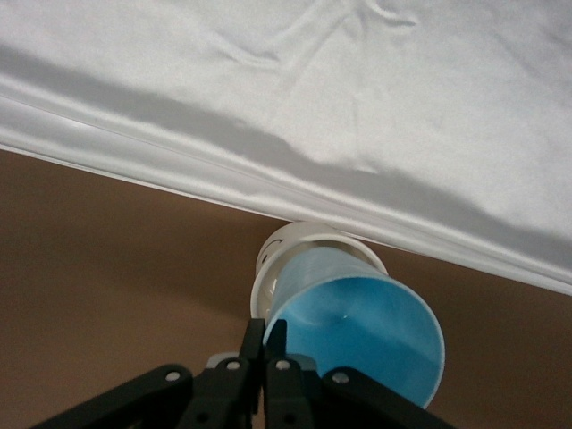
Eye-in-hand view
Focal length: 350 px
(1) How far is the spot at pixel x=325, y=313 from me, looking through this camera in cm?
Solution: 21.8 centimeters.
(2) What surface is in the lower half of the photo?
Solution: It is a plain brown surface.
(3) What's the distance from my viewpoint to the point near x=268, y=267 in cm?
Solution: 21.1 centimeters or so.
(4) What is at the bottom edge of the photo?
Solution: It is a black gripper with metal screws.
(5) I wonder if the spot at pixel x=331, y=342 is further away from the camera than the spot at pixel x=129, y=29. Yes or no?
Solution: No.
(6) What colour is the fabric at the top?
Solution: The fabric is white.
